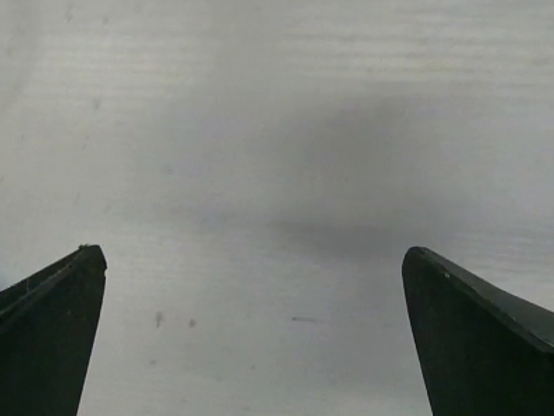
How far back from the lens is the surface at (534, 107)? Measure in centimetres. Number only.
Answer: 20.0
please estimate depth for the surface at (353, 144)
Measure in centimetres. Number only.
Answer: 21.3
Checking: how far is the surface at (240, 169) from my camera right now? Measure in centimetres. Number only.
Answer: 22.2
What distance is the surface at (206, 217) from the camera at? Measure in centimetres. Number only.
Answer: 22.8
Find the distance between the surface at (157, 281) and the camera. Measure in centimetres. Number only.
Answer: 23.7
